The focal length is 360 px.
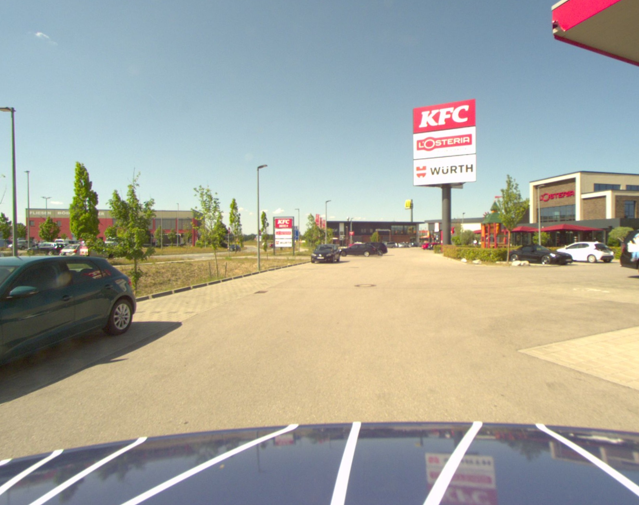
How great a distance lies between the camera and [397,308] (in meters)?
8.45

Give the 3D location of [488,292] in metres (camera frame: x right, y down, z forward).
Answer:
(5.25, 1.23, 10.49)

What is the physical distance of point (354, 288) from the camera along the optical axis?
1284 cm

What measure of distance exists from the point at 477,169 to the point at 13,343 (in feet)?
152

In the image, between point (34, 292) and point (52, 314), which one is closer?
point (52, 314)

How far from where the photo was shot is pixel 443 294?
10507 mm

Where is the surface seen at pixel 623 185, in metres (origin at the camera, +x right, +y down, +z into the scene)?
(35.88, -7.82, 38.19)

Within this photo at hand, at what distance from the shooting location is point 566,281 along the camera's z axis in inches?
507

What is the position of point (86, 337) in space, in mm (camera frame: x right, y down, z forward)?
(-3460, 1262, 5842)

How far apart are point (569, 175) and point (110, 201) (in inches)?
1773

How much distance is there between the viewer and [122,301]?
6.60 meters

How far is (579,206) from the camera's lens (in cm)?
3768

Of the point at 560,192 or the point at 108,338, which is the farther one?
the point at 560,192

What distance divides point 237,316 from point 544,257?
68.5 feet

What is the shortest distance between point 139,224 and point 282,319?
11384mm

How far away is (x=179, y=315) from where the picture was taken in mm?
8807

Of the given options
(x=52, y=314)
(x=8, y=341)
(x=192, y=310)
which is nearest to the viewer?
(x=8, y=341)

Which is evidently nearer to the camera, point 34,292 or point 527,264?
point 34,292

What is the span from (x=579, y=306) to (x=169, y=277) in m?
22.0

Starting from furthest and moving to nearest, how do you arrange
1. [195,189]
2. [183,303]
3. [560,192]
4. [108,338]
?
[560,192]
[195,189]
[183,303]
[108,338]

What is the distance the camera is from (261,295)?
11.9 meters

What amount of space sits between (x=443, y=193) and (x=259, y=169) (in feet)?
107

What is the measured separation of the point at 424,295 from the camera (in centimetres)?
1052
